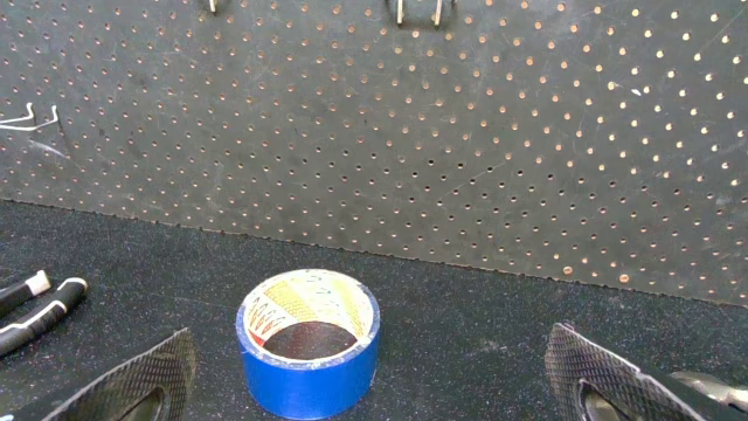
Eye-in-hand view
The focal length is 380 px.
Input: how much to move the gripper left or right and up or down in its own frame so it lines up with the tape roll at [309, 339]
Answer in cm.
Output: left by 4.9 centimeters; down by 14.0 centimeters
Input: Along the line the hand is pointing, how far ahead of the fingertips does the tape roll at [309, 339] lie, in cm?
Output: 12.9 centimeters
